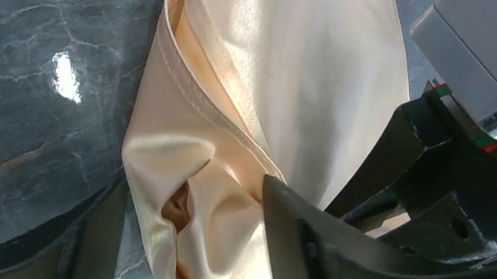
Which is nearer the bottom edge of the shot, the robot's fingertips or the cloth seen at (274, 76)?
the robot's fingertips

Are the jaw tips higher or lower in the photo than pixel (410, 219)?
higher

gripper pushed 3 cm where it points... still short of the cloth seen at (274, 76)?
yes

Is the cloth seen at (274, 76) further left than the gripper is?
no

